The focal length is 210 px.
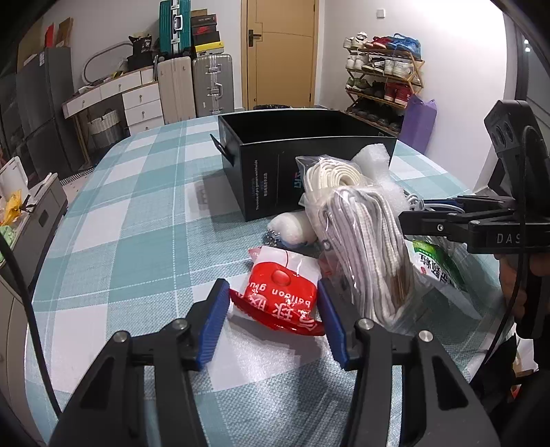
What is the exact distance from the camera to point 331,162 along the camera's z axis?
0.16 metres

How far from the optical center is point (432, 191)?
0.26 metres

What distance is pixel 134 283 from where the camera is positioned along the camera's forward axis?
13.7 centimetres

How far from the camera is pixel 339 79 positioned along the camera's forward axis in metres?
1.85

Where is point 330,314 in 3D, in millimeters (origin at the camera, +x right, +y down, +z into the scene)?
(26, 39, 88)

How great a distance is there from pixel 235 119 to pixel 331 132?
14.3cm

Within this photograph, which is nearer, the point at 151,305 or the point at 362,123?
the point at 151,305

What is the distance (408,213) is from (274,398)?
6.19 inches

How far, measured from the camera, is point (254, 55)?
1.73 meters

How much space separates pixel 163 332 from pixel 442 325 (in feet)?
0.59

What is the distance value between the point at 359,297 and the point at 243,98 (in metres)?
2.50

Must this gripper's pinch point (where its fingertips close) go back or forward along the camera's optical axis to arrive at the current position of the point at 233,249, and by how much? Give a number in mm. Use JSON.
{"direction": "forward", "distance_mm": 37}

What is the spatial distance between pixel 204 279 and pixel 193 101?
188.0 centimetres

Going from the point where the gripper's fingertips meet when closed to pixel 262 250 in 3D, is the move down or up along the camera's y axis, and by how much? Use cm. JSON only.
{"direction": "up", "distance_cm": 2.1}

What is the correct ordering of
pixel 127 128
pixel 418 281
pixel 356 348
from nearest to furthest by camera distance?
pixel 356 348 < pixel 418 281 < pixel 127 128

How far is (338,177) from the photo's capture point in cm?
15.2

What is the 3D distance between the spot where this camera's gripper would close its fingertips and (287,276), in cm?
1.9

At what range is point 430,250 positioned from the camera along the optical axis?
0.365ft

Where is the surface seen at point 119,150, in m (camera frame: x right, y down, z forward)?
(-0.351, -0.177, 0.362)

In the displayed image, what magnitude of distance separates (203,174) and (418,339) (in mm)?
272

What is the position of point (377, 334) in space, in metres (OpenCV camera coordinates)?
(0.040, 0.040, 0.067)

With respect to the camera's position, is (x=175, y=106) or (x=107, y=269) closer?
(x=107, y=269)

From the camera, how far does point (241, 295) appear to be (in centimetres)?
10.7

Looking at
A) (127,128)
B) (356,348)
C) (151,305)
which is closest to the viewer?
(356,348)

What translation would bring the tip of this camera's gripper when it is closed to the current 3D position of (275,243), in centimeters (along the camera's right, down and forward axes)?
(0.1, -2.3, 3.9)

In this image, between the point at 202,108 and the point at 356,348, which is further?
the point at 202,108

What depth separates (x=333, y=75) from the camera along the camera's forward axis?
6.216ft
